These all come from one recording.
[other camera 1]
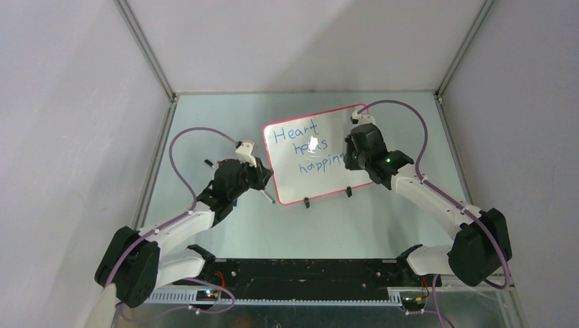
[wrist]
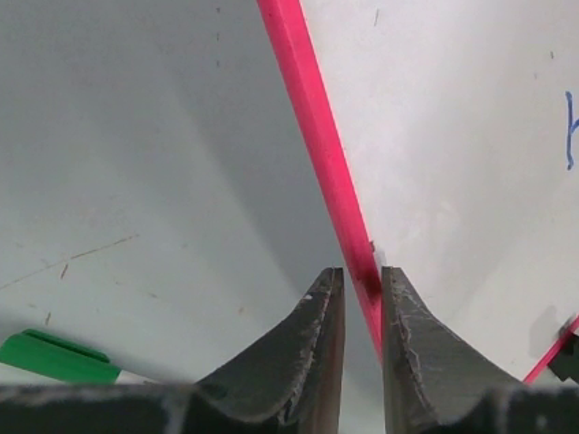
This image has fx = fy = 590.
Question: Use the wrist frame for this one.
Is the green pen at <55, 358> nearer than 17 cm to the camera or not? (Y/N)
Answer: N.

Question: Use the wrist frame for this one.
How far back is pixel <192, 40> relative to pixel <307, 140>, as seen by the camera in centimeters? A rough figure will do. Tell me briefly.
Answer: Close to 18 cm.

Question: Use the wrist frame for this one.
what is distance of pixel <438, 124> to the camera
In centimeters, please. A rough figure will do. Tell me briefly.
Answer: Estimated at 15 cm.

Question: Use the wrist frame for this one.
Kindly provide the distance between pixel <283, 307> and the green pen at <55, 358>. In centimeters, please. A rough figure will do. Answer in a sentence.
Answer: The distance is about 10 cm.

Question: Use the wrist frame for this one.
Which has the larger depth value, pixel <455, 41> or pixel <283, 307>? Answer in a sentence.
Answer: Pixel <283, 307> is further.

